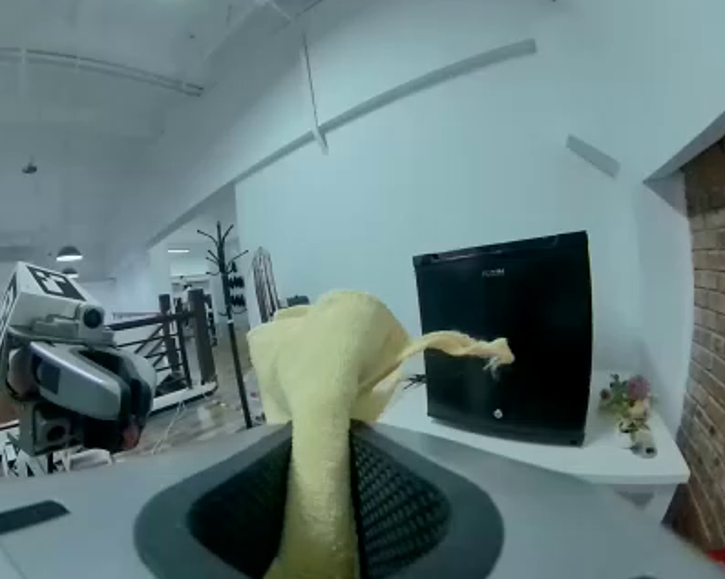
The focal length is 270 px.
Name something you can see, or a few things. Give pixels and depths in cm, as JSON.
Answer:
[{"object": "fridge", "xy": [546, 336], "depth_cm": 56.8}]

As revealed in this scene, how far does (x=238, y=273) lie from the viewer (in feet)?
7.223

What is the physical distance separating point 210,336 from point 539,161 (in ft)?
11.341

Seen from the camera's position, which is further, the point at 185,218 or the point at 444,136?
the point at 185,218

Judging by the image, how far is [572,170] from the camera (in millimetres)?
986

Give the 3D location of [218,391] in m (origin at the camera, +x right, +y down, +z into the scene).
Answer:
(-1.722, 1.250, 2.930)

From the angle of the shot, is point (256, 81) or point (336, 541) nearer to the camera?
point (336, 541)

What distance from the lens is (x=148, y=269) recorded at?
3450mm

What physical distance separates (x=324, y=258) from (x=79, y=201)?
493.2 cm

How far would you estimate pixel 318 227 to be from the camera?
5.667 feet

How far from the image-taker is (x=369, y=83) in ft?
4.552

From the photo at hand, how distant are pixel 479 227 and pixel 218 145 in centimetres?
240.8

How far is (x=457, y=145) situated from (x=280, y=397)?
1.438 metres

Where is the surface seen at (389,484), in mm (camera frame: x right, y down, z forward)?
(10, 60, 75)

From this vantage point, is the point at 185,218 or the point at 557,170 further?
the point at 185,218

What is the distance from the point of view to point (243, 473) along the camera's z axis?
0.065 m

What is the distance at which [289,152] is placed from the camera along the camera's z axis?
1.819m

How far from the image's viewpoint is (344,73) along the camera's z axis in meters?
1.467
